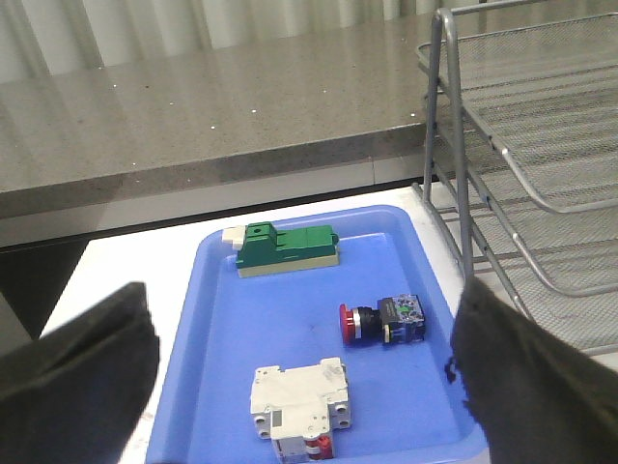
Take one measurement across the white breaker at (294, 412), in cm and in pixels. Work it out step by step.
Actual size ≈ 7.5 cm
Opposite edges: (253, 418), (349, 405)
Apparent size = √((349 - 253)² + (418 - 405)²) = 97 px
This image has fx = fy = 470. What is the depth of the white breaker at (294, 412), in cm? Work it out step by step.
Distance = focal length × actual size / apparent size = 470 × 7.5 / 97 = 36.3 cm
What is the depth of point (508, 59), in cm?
58.4
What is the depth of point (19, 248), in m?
0.689
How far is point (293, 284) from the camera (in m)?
0.536
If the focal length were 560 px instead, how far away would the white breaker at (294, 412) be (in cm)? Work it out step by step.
Distance = focal length × actual size / apparent size = 560 × 7.5 / 97 = 43.3 cm
